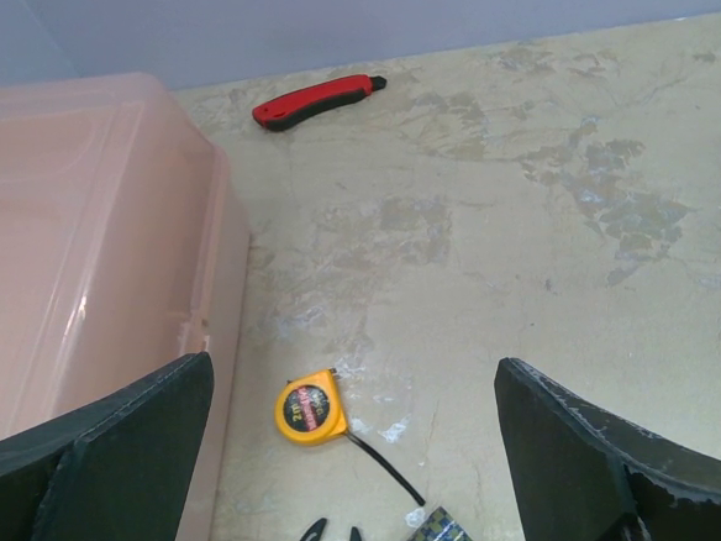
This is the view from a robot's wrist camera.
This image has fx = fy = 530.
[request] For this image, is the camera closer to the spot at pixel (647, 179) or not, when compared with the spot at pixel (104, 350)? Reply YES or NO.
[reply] NO.
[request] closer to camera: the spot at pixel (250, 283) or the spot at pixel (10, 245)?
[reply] The spot at pixel (10, 245) is closer.
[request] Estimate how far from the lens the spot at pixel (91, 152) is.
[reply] The depth is 13.9 in.
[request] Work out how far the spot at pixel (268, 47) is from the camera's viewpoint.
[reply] It's 25.8 in away.
